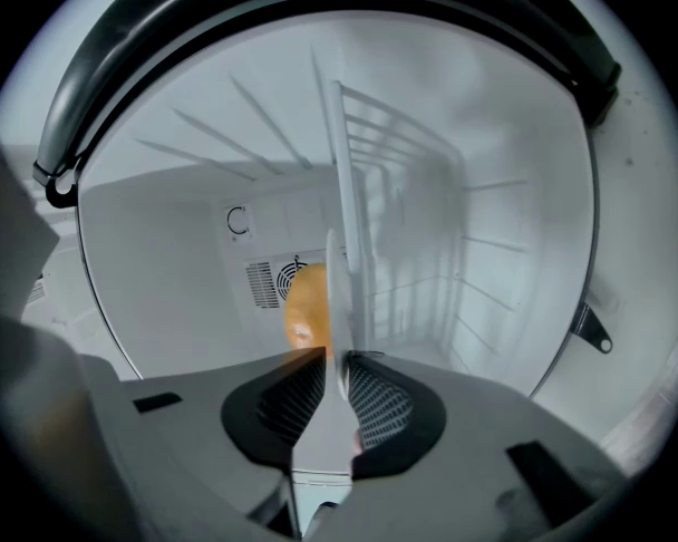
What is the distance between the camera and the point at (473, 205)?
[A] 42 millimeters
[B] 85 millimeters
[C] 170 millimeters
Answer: C
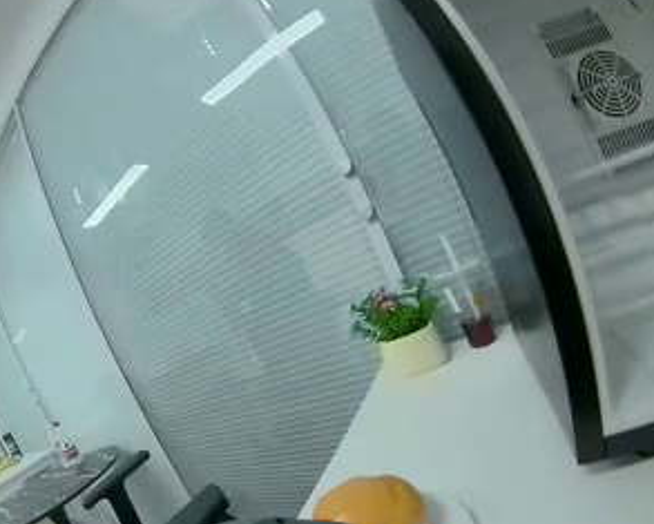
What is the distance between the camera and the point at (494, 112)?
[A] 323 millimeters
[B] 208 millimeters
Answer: B
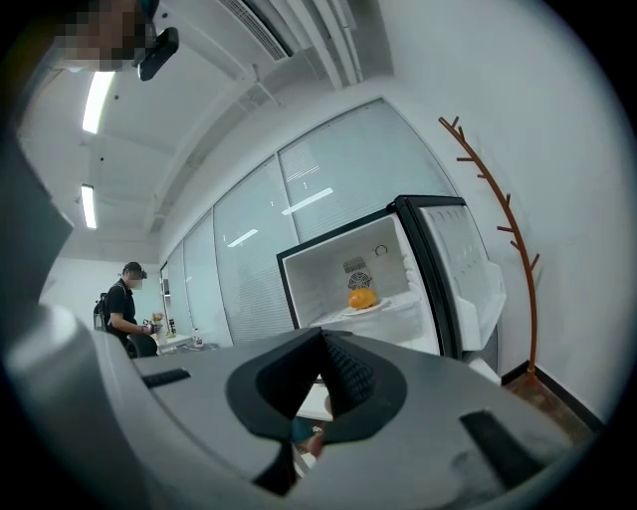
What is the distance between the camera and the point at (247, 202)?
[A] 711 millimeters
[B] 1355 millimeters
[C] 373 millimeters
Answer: B
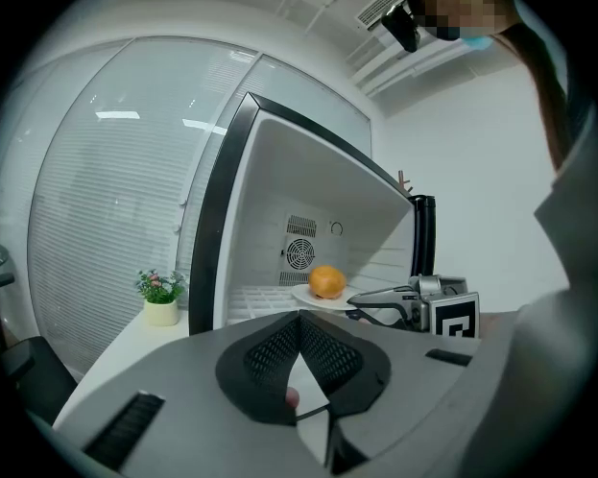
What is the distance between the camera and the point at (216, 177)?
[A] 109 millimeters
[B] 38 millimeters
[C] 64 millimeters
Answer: A
